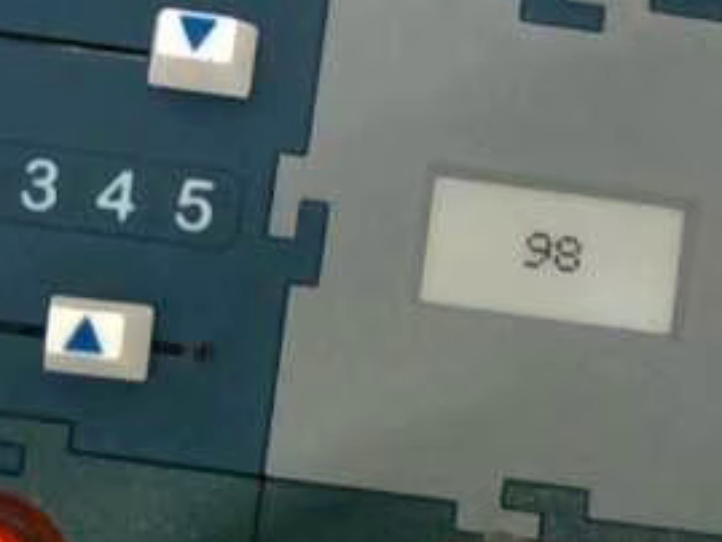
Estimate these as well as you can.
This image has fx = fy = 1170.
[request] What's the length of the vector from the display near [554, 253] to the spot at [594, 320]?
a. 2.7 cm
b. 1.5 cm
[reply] b.
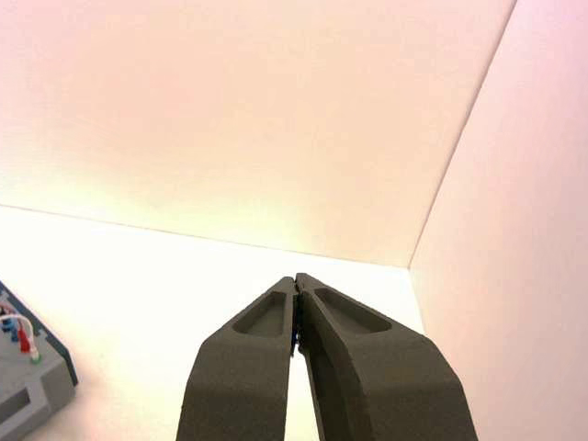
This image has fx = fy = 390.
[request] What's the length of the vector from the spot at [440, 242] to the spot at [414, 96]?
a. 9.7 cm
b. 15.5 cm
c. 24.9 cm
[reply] c.
